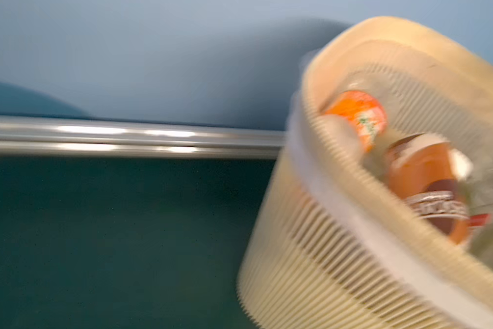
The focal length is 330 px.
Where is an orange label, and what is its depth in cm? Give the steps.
Position in the image: (356, 106)
Edge pixels: (338, 96), (379, 133)
Apparent span = √((379 − 338)² + (133 − 96)²) = 55 px
Actual span ≈ 5.2 cm
Distance from the camera = focal length × actual span / apparent span = 330 × 5.2 / 55 = 31.2 cm
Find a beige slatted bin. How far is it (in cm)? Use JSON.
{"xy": [359, 288], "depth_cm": 23.0}
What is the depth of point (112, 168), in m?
0.48
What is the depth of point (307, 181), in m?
0.21
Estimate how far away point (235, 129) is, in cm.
47.1
